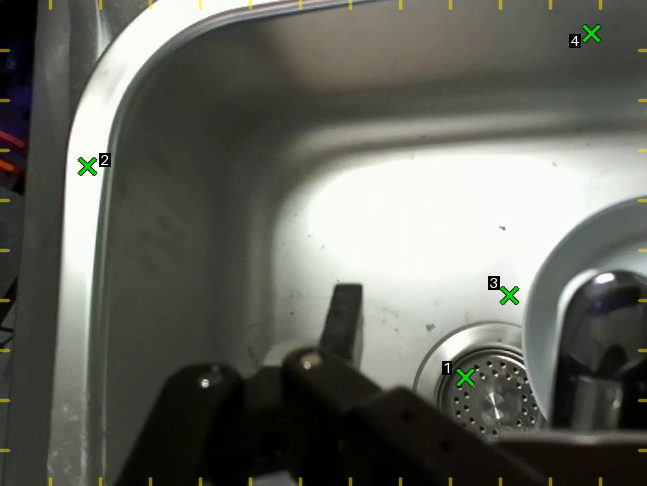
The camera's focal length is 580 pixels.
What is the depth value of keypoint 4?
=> Roughly 33 cm.
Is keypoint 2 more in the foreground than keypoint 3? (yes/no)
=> Yes.
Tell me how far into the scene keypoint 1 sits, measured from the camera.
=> Roughly 40 cm.
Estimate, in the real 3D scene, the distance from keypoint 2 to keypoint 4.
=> Roughly 30 cm.
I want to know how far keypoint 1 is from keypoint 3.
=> Roughly 7 cm.
